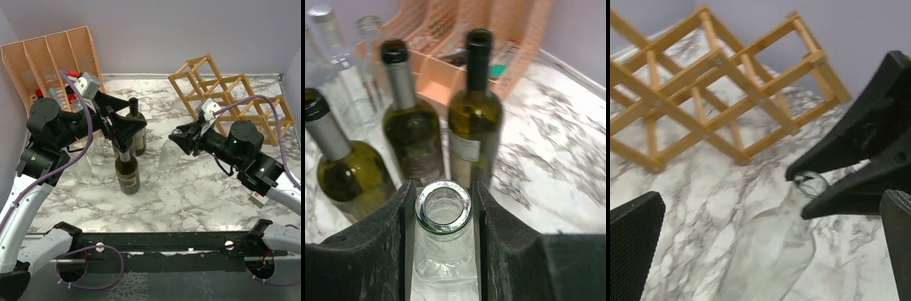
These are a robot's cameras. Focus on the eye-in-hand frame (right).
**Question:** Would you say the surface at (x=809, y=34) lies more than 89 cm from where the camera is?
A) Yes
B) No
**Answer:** B)

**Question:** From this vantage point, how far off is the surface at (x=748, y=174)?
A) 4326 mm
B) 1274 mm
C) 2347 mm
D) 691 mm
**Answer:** D)

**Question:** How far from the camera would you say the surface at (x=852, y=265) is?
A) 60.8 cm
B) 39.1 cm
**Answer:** A)

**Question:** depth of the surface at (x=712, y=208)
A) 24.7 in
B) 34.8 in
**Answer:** A)

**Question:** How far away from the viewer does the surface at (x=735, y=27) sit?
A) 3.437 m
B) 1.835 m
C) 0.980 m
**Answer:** C)

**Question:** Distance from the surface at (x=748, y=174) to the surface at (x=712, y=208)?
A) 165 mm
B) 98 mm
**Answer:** B)

